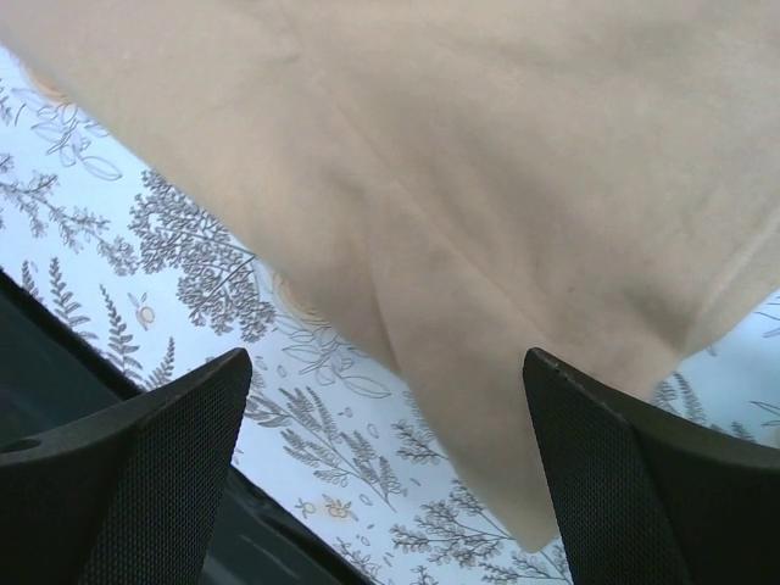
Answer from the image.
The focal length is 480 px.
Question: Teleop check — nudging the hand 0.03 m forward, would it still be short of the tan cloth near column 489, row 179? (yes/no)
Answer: yes

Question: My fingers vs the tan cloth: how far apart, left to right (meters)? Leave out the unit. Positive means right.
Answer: 0.035

